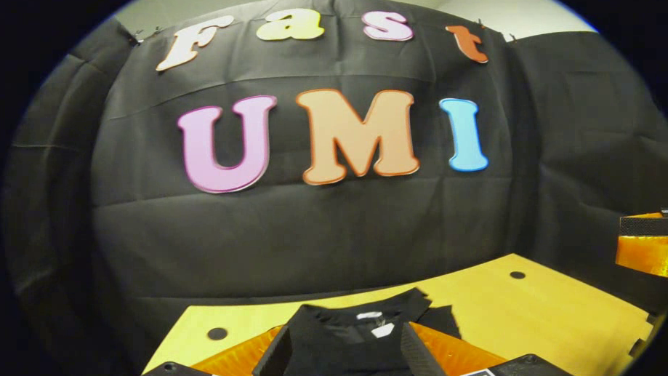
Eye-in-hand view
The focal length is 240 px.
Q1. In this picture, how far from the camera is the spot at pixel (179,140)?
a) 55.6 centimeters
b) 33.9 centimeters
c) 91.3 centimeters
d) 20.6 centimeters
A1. a) 55.6 centimeters

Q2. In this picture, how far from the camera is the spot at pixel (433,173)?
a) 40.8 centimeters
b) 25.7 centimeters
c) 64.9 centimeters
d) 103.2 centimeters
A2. c) 64.9 centimeters

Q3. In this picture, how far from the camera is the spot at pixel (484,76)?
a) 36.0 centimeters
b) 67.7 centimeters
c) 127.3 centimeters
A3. b) 67.7 centimeters

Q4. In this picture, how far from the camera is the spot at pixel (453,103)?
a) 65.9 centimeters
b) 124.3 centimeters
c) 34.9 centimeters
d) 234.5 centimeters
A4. a) 65.9 centimeters

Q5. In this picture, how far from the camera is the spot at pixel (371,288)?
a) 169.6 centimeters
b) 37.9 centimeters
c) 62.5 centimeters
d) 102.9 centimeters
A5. c) 62.5 centimeters

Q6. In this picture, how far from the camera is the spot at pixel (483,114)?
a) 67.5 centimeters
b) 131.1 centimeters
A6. a) 67.5 centimeters

